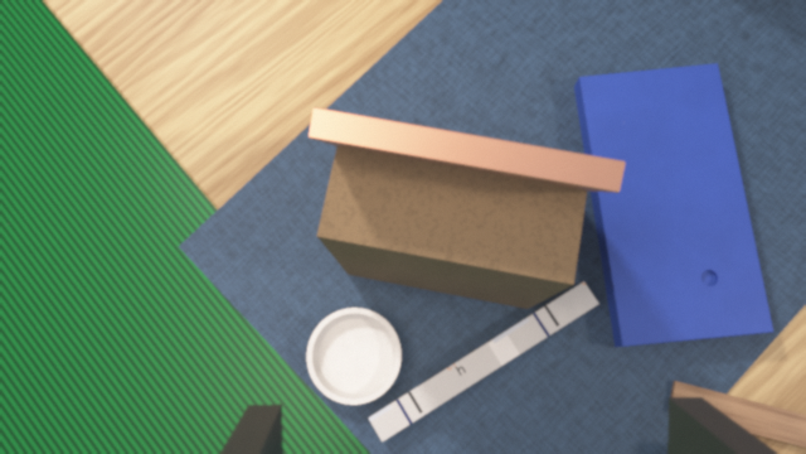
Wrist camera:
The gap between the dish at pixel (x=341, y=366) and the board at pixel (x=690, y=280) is 14.6 centimeters.
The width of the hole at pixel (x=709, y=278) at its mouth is 1.1 centimeters.
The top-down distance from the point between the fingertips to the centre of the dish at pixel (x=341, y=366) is 6.2 centimeters.
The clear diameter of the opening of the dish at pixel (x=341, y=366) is 5.6 centimeters.
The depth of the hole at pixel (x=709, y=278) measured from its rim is 0.3 centimeters.
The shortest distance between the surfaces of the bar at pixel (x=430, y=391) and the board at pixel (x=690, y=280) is 1.0 centimeters.
